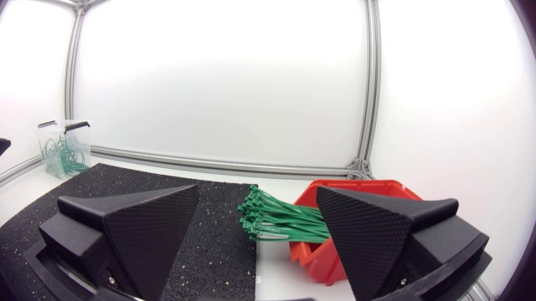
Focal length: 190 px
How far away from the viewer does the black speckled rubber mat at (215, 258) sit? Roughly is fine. about 26 centimeters
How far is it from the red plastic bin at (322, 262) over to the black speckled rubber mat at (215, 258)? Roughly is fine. about 16 centimeters
